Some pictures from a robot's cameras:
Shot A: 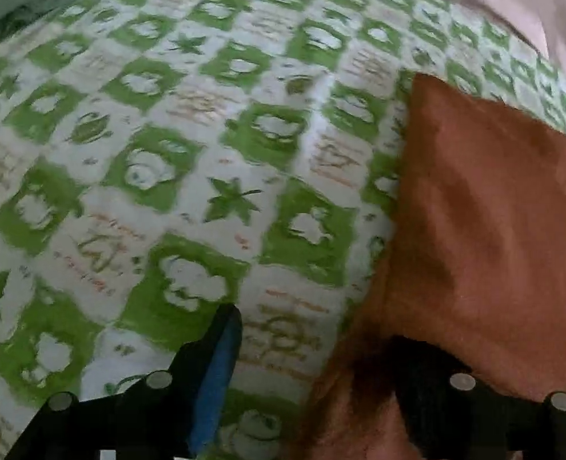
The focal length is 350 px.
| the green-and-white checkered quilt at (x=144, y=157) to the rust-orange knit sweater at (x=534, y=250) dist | 21.5 centimetres |
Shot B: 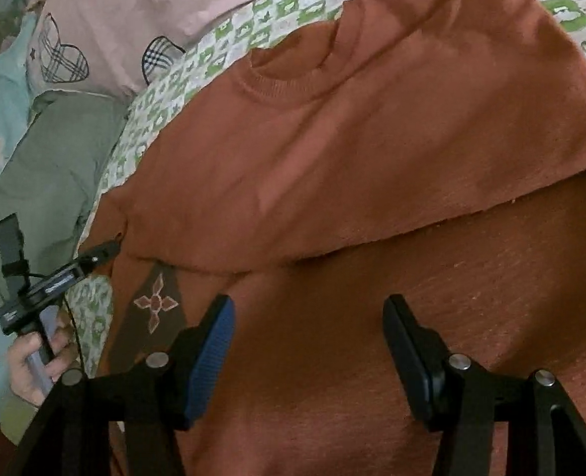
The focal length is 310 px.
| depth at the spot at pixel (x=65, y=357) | 26.9 centimetres |
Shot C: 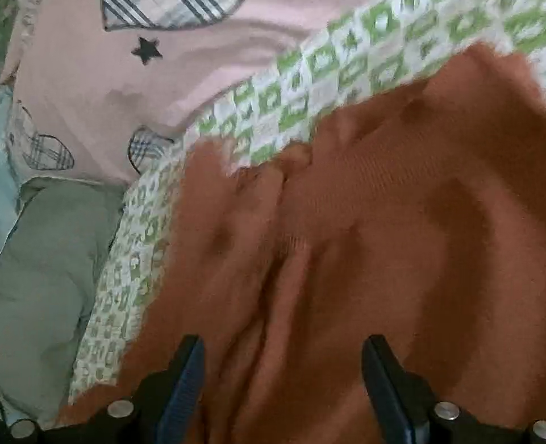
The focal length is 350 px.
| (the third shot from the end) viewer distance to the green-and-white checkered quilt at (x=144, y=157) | 15.7 centimetres |
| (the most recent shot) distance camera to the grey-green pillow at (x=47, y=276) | 61.0 centimetres |
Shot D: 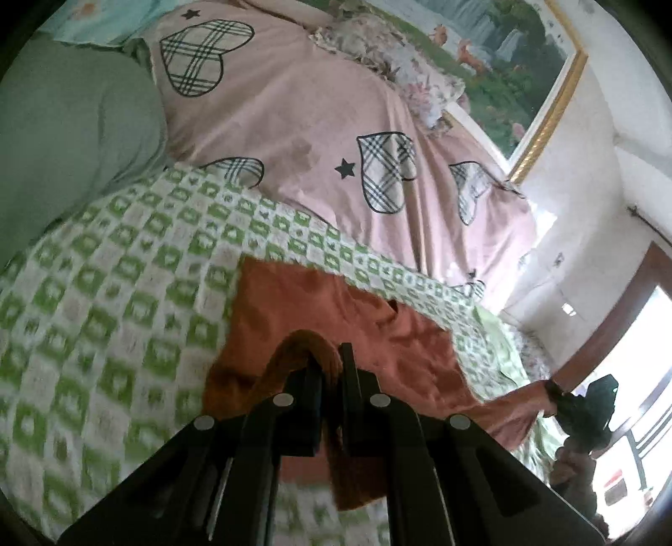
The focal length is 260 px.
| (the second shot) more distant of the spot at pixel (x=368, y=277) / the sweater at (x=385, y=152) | the sweater at (x=385, y=152) |
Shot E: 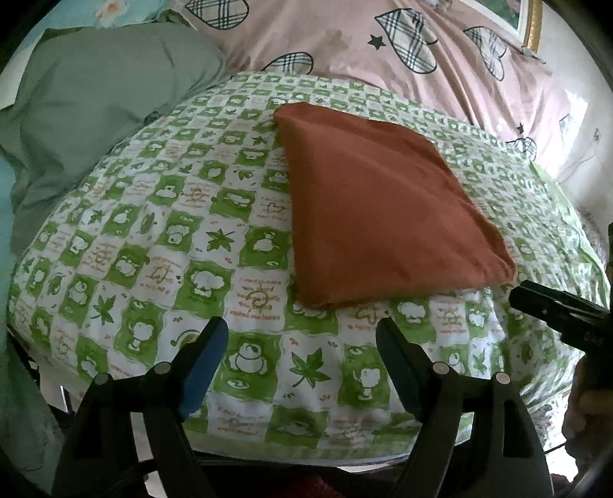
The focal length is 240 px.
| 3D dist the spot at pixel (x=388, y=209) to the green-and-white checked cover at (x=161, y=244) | 20.0 centimetres |
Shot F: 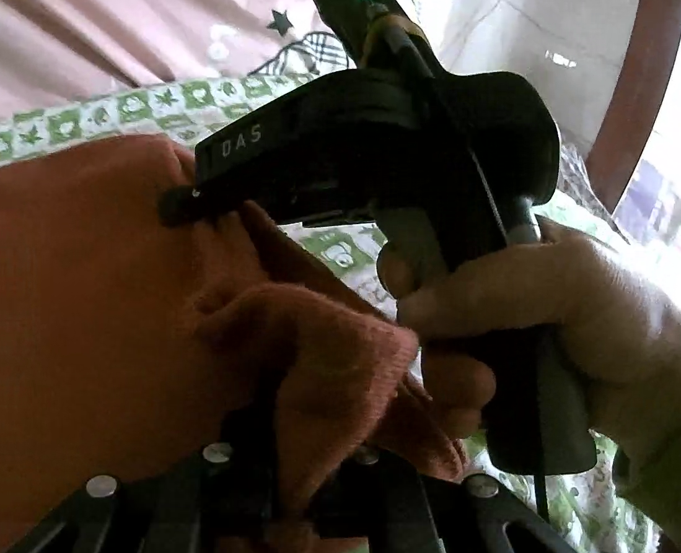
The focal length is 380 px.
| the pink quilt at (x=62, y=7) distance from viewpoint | 25.7 centimetres |
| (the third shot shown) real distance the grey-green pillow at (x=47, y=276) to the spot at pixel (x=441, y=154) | 71.8 centimetres |
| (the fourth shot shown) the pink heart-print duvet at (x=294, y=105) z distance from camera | 41.5 centimetres |
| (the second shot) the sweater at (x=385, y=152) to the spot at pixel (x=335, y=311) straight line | 9.9 centimetres |
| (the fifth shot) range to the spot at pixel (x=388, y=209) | 19.1 centimetres |
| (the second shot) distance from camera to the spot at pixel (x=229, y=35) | 41.2 centimetres |
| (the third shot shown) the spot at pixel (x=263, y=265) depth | 28.4 centimetres |
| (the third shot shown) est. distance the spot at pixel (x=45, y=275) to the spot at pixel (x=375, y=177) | 67.1 centimetres |
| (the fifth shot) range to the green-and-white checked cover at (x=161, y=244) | 18.2 centimetres |
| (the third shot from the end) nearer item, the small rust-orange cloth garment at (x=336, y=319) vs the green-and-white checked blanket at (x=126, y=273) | the green-and-white checked blanket |
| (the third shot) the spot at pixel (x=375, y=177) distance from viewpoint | 23.5 centimetres |
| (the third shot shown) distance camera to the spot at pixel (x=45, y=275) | 60.9 centimetres |
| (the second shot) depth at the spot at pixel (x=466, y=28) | 16.1 centimetres |
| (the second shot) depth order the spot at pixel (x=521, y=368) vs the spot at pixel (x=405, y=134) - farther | the spot at pixel (x=405, y=134) |
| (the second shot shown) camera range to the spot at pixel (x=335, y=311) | 15.6 centimetres |
